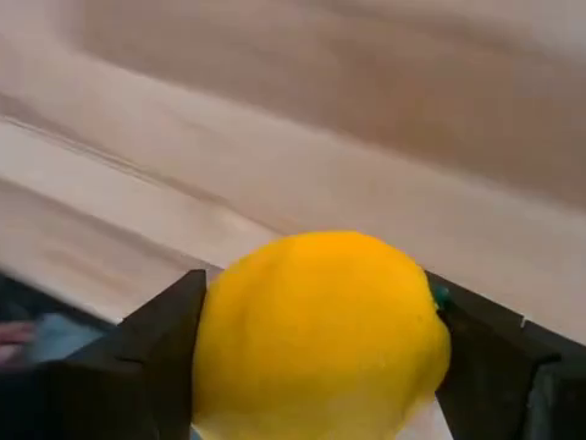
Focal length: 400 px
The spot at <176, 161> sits 19 cm from the camera.
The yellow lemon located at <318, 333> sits 8 cm from the camera.
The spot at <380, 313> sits 8 cm from the camera.
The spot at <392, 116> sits 14 cm from the camera.
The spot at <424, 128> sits 14 cm from the camera.
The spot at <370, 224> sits 17 cm from the camera.
